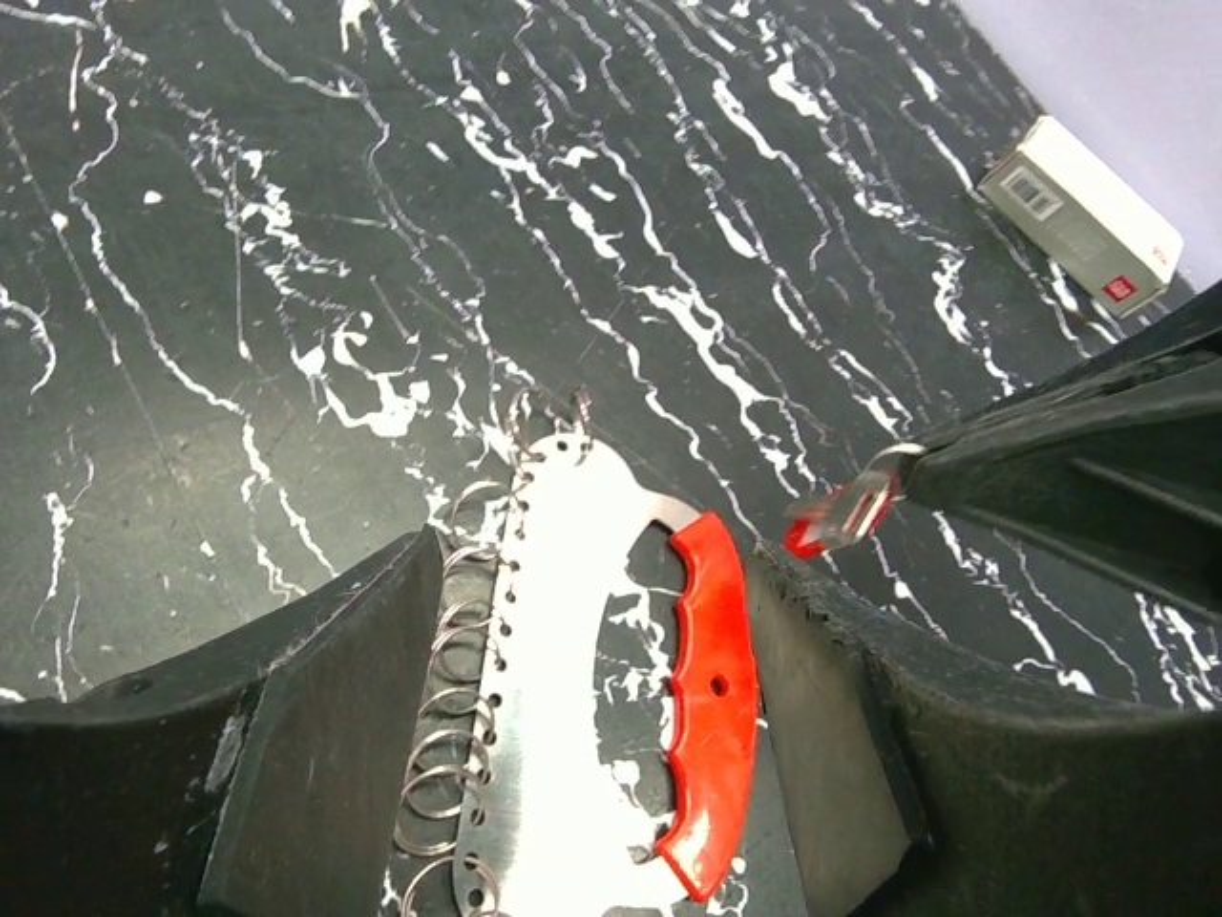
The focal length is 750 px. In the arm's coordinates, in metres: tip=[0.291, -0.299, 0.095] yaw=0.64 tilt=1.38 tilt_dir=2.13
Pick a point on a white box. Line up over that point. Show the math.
White box: at (1081, 203)
Where the gripper would land: (483, 649)
Error right in the picture ≈ 0.306 m
Error up in the picture ≈ 0.269 m
Picture right, in the arm's axes = (cos(yaw), sin(yaw)) = (cos(0.64), sin(0.64)) = (0.802, 0.597)
Picture up, in the arm's axes = (-sin(yaw), cos(yaw)) = (-0.597, 0.802)
Move = error right * picture right + error up * picture up = 0.306 * (0.802, 0.597) + 0.269 * (-0.597, 0.802) = (0.085, 0.398) m
Goal = tip + move = (0.291, -0.299) + (0.085, 0.398) = (0.376, 0.099) m
Distance to move = sqrt(0.085^2 + 0.398^2) = 0.407 m
Lined up to begin with (within 0.02 m)? 0.407 >= 0.02, so no
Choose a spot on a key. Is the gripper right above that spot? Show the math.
Key: at (846, 512)
Where the gripper would land: (483, 649)
Error right in the picture ≈ 0.081 m
Error up in the picture ≈ 0.032 m
Picture right, in the arm's axes = (cos(yaw), sin(yaw)) = (cos(0.64), sin(0.64)) = (0.802, 0.597)
Picture up, in the arm's axes = (-sin(yaw), cos(yaw)) = (-0.597, 0.802)
Move = error right * picture right + error up * picture up = 0.081 * (0.802, 0.597) + 0.032 * (-0.597, 0.802) = (0.046, 0.074) m
Goal = tip + move = (0.291, -0.299) + (0.046, 0.074) = (0.337, -0.225) m
Distance to move = sqrt(0.046^2 + 0.074^2) = 0.087 m
Lined up (within 0.02 m)? 0.087 >= 0.02, so no
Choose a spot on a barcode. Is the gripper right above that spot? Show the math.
Barcode: at (1032, 190)
Where the gripper would land: (483, 649)
Error right in the picture ≈ 0.287 m
Error up in the picture ≈ 0.284 m
Picture right, in the arm's axes = (cos(yaw), sin(yaw)) = (cos(0.64), sin(0.64)) = (0.802, 0.597)
Picture up, in the arm's axes = (-sin(yaw), cos(yaw)) = (-0.597, 0.802)
Move = error right * picture right + error up * picture up = 0.287 * (0.802, 0.597) + 0.284 * (-0.597, 0.802) = (0.061, 0.399) m
Goal = tip + move = (0.291, -0.299) + (0.061, 0.399) = (0.352, 0.100) m
Distance to move = sqrt(0.061^2 + 0.399^2) = 0.404 m
Lined up (within 0.02 m)? 0.404 >= 0.02, so no
